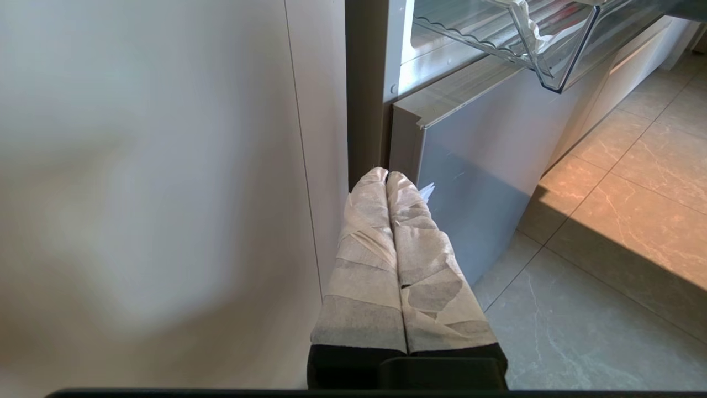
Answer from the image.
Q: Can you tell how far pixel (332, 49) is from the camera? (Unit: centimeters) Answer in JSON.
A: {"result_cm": 35}
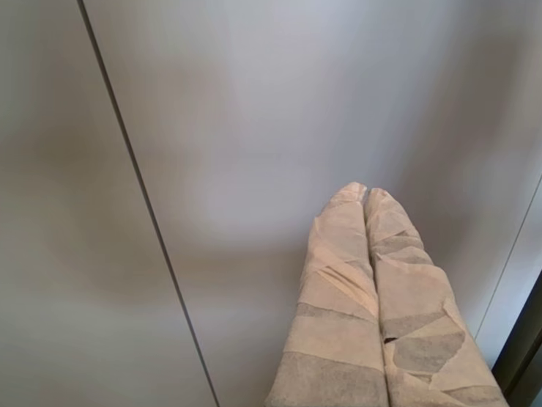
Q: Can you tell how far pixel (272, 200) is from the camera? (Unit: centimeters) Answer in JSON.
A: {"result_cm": 53}
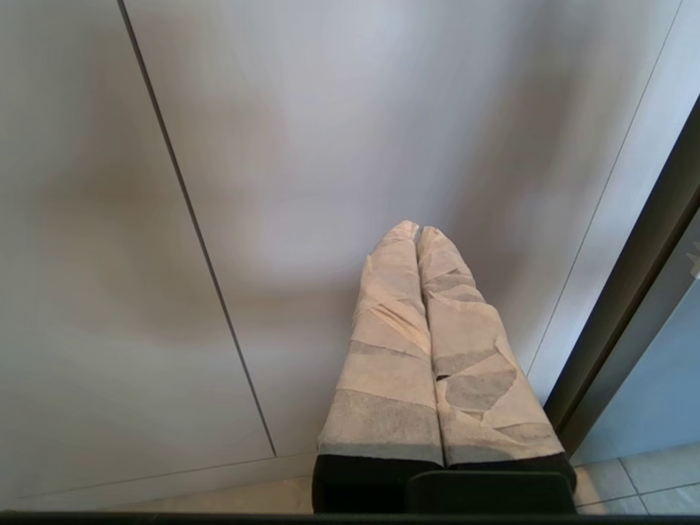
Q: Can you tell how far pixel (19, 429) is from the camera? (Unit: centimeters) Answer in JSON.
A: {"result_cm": 69}
